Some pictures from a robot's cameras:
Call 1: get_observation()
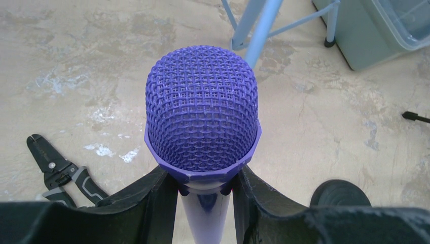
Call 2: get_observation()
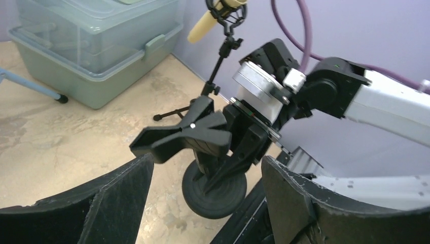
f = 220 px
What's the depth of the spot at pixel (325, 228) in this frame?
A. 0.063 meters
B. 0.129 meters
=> A.
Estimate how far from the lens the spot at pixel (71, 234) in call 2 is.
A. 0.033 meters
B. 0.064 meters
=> B.
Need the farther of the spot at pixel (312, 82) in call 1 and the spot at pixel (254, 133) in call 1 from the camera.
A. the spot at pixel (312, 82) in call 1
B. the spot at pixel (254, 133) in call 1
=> A.
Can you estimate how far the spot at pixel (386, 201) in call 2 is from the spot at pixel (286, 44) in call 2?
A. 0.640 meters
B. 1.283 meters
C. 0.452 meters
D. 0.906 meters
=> C.
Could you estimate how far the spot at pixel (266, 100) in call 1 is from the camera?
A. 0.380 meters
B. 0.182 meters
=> A.
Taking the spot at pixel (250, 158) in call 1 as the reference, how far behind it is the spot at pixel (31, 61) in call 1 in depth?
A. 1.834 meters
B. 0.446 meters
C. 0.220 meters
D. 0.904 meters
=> C.
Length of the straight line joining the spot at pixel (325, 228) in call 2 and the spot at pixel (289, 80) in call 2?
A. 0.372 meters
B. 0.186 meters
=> B.
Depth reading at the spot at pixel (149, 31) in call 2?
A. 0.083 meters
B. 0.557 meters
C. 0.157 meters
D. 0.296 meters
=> B.
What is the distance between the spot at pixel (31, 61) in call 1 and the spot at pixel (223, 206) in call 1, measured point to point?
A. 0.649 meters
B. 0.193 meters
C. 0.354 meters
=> C.
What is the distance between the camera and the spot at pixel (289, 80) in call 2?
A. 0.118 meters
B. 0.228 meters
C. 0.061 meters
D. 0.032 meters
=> B.
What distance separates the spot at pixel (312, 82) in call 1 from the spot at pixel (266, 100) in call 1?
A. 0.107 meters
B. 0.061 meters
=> A.
